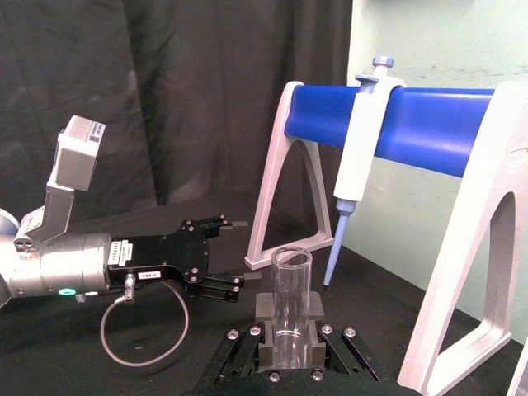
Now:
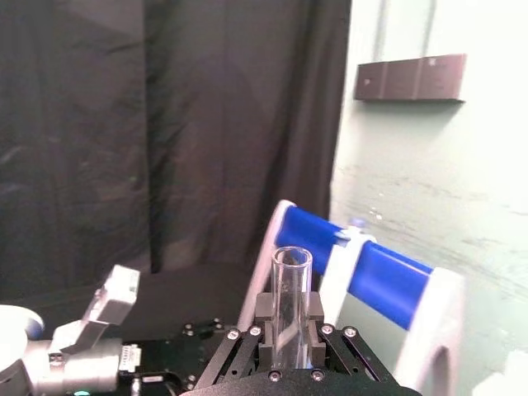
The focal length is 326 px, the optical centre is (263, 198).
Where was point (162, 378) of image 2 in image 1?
[160, 273]
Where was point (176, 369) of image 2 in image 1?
[176, 262]
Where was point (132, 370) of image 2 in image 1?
[123, 264]
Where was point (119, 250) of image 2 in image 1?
[119, 180]
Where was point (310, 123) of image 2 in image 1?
[317, 20]
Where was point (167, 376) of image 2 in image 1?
[165, 270]
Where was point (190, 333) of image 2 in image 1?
[191, 229]
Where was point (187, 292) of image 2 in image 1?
[197, 218]
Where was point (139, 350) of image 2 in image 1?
[131, 245]
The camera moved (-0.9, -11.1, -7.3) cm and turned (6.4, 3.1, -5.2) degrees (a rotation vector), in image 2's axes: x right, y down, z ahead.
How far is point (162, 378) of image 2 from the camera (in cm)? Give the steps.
Match in image 1: (160, 273)
Lens distortion: small
With the camera's turn undone = (160, 273) rotated by (-6.4, -3.1, 5.2) degrees = (128, 303)
Shift in y = 303 - 378 = -75 px
Pixels from centre = 303 - 198 = 105 px
Depth = (focal length · move down - pixels from centre · move ahead) / shift = (326 · (-11.1) - 105 · (-7.3)) / (-75) = (-3618.6 - (-766.5)) / (-75) = -2852.1 / (-75) = 38.0 cm
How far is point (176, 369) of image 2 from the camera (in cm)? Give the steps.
Match in image 1: (176, 262)
Lens distortion: small
With the camera's turn undone = (176, 262) rotated by (-6.4, -3.1, 5.2) degrees = (147, 293)
Shift in y = 293 - 369 = -76 px
Pixels from centre = 293 - 198 = 95 px
Depth = (focal length · move down - pixels from centre · move ahead) / shift = (326 · (-11.1) - 95 · (-7.3)) / (-76) = (-3618.6 - (-693.5)) / (-76) = -2925.1 / (-76) = 38.5 cm
